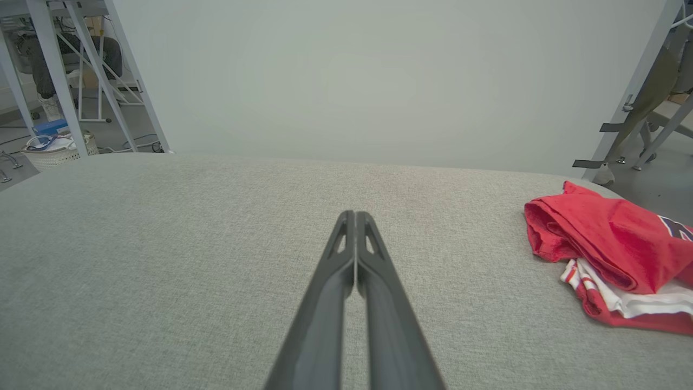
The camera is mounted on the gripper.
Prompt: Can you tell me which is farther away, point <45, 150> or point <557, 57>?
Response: point <45, 150>

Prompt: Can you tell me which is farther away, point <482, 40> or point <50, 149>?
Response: point <50, 149>

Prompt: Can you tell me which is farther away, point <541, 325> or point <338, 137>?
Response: point <338, 137>

